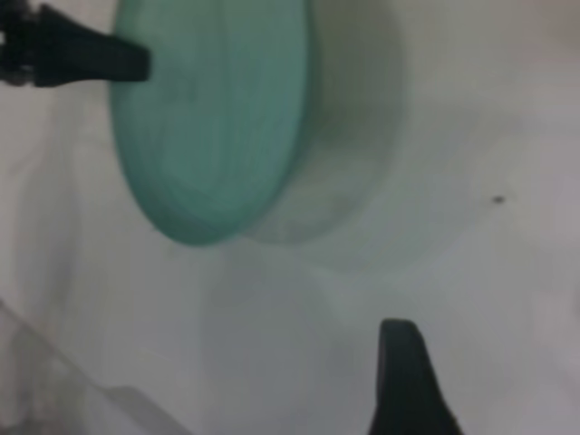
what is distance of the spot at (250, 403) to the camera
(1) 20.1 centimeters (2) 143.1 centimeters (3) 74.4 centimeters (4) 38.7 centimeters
(4)
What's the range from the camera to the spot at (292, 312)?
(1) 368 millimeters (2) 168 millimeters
(1)
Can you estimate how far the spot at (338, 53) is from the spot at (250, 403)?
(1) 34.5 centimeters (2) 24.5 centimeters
(2)
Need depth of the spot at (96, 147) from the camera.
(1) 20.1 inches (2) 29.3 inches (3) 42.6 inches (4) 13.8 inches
(1)
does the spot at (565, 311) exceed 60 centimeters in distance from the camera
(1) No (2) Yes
(1)
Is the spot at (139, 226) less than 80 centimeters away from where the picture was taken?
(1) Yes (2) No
(1)
